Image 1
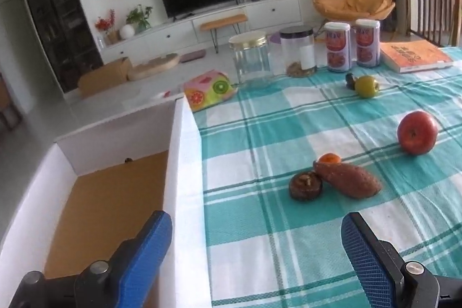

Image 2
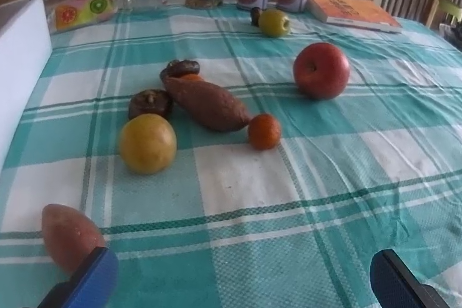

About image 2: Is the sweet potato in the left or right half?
Left
